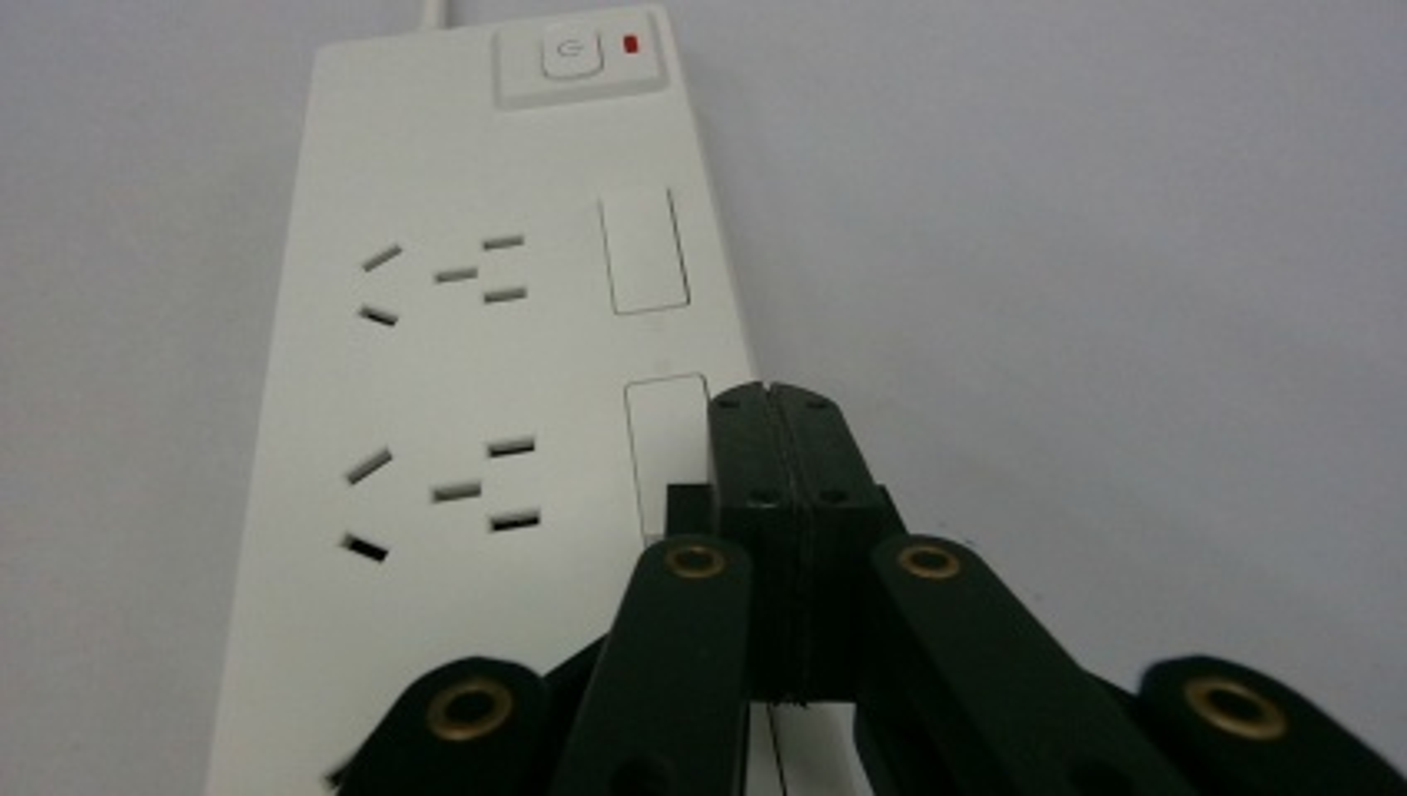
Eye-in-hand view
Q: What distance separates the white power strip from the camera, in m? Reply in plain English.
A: Somewhere near 0.130m.
